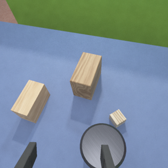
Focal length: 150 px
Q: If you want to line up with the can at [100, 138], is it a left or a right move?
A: Right.
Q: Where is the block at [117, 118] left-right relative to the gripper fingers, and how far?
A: 9.4 cm to the right.
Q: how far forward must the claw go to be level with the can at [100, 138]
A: 8.8 cm.
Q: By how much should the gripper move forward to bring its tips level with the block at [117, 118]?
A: 18.7 cm.
